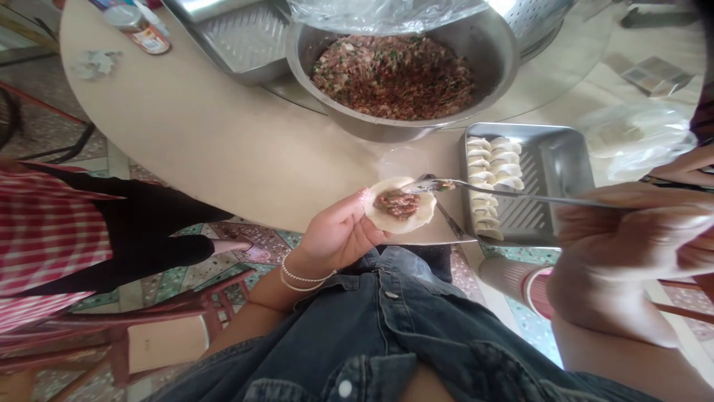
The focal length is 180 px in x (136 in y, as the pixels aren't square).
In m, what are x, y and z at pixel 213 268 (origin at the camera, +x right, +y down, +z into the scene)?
(-0.832, 0.529, 1.019)

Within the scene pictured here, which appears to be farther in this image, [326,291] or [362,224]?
[326,291]

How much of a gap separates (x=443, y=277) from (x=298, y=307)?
0.389 metres

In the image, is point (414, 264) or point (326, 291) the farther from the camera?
point (414, 264)

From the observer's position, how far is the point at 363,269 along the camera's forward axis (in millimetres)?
359

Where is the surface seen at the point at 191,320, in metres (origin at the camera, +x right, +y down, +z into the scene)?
(-0.599, 0.581, 0.632)

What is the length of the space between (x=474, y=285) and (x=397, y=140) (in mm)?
1254

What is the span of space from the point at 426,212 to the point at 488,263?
124.4cm

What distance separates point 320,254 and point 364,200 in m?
0.072

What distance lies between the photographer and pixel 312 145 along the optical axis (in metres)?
0.308

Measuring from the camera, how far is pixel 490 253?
1062mm

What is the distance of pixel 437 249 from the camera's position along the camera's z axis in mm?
496

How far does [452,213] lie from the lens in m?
0.294

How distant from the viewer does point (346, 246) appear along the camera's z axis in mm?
170

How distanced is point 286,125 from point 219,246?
1.138 metres

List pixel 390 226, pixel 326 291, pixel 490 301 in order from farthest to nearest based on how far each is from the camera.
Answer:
pixel 490 301
pixel 326 291
pixel 390 226

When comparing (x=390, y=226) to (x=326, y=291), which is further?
(x=326, y=291)

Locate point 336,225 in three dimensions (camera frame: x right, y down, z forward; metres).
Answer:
(-0.018, 0.029, 0.147)

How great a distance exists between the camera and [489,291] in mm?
1027

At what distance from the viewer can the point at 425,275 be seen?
39.1 cm

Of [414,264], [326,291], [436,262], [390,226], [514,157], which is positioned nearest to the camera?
[390,226]

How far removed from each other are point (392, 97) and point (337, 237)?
30.3cm

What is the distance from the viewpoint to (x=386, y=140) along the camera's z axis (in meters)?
0.279
